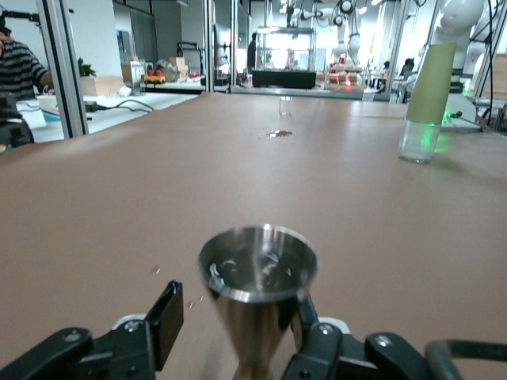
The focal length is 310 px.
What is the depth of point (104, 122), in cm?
98.3
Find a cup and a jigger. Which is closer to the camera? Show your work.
Cup: pixel (48, 103), depth ≈ 85.8 cm
Jigger: pixel (257, 269), depth ≈ 16.1 cm
Depths: 16.1 < 85.8
Closer: jigger
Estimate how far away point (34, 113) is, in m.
1.083
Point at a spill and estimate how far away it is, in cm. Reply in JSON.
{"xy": [275, 134], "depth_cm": 86.8}
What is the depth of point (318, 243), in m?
0.350
